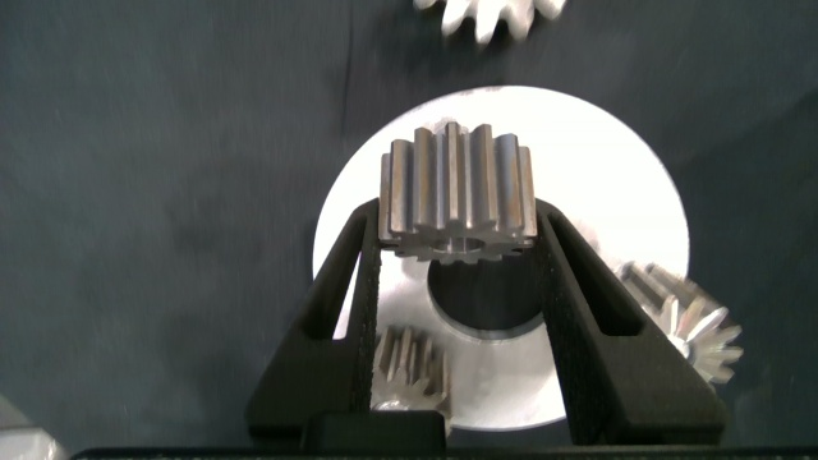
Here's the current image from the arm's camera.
**Question:** A crop window starts centred on the image; to move it farther from the round silver plate at 601,174, should it slide left or right?
A) left B) right
**Answer:** A)

**Question:** Moving straight at a fixed speed, which of the smaller gear at 410,378 or the silver bevel gear at 458,210 would take the camera more seconds to touch?
A) the smaller gear B) the silver bevel gear
**Answer:** A)

**Question:** Would a student be correct in claiming the camera is closer to the silver bevel gear at 458,210 than to the smaller gear at 410,378?
A) no B) yes
**Answer:** B)

**Question:** Suppose the planner mirrors the frame horizontally. Which side, right or left, holds the round silver plate at 601,174?
A) right B) left
**Answer:** B)

